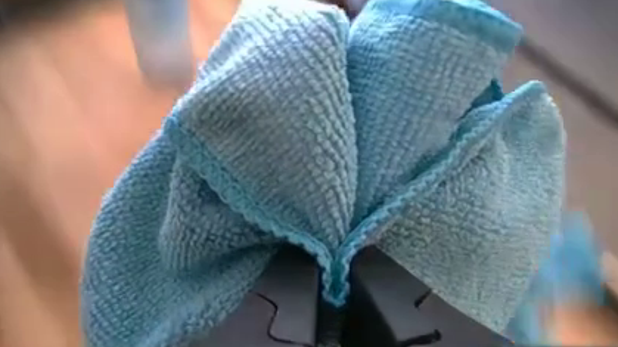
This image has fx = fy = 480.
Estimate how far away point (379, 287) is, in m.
0.077
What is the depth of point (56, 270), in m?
0.370
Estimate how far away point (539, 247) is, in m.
0.123
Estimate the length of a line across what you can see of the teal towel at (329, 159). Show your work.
Physical span ≈ 11.4 cm
Edges: (127, 169), (565, 148)
Span in pixels = √((565 − 127)² + (169 − 148)²) = 439 px
